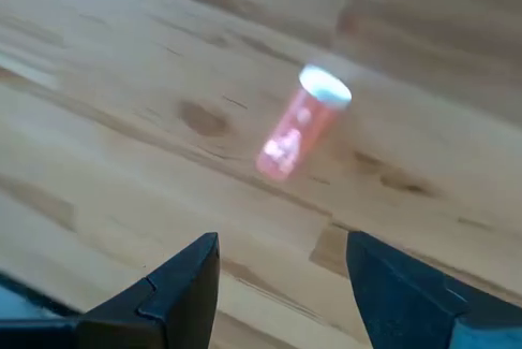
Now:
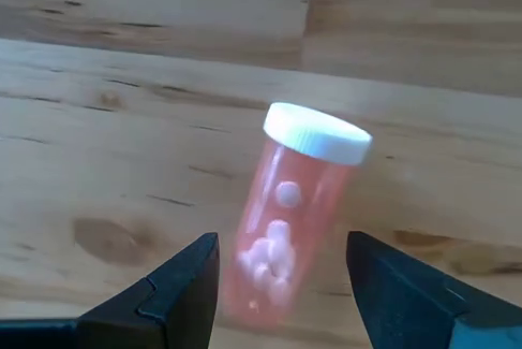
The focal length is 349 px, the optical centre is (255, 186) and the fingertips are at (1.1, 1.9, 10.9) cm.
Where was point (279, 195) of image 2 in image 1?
[298, 116]
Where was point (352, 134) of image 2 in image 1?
[345, 94]
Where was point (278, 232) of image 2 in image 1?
[292, 134]
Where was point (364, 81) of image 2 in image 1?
[362, 67]
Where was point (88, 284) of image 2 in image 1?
[179, 141]
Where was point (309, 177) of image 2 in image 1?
[315, 110]
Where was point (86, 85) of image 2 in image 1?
[210, 28]
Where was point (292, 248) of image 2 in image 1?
[298, 145]
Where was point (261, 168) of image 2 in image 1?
[292, 99]
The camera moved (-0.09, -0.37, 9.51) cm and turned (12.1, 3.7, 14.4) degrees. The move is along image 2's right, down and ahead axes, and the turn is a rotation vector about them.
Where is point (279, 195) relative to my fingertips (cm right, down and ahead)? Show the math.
Same point in image 1: (298, 116)
Lens distortion: small
Corrected for the turn = (298, 116) rotated by (-12.1, -3.7, -14.4) degrees = (266, 185)
Parallax in x = 266 - 279 = -13 px
Pixels from centre = 266 - 255 = 11 px
Depth = (focal length · move right - pixels from centre · move ahead) / parallax = (349 · (-0.09) - 11 · 9.51) / (-13) = (-31.41 - 104.61) / (-13) = -136.02 / (-13) = 10.5 cm
Right of the camera = (x - centre x) · depth / focal length = (279 - 255) · 10.5 / 349 = 0.7 cm
Down from the camera = (y - centre y) · depth / focal length = (195 - 186) · 10.5 / 349 = 0.3 cm
From the fingertips = (right, down, depth) - fingertips = (0.7, 0.3, 10.5) - (1.1, 1.9, 10.9) = (-0.4, -1.6, -0.4) cm
Between the fingers? maybe
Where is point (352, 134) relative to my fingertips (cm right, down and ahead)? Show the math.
Same point in image 1: (345, 94)
Lens distortion: small
Corrected for the turn = (345, 94) rotated by (-12.1, -3.7, -14.4) degrees = (303, 154)
Parallax in x = 303 - 352 = -49 px
Pixels from centre = 303 - 255 = 48 px
Depth = (focal length · move right - pixels from centre · move ahead) / parallax = (349 · (-0.09) - 48 · 9.51) / (-49) = (-31.41 - 456.48) / (-49) = -487.89 / (-49) = 10.0 cm
Right of the camera = (x - centre x) · depth / focal length = (352 - 255) · 10.0 / 349 = 2.8 cm
Down from the camera = (y - centre y) · depth / focal length = (134 - 186) · 10.0 / 349 = -1.5 cm
From the fingertips = (right, down, depth) - fingertips = (2.8, -1.5, 10.0) - (1.1, 1.9, 10.9) = (1.7, -3.4, -0.9) cm
Between the fingers? no
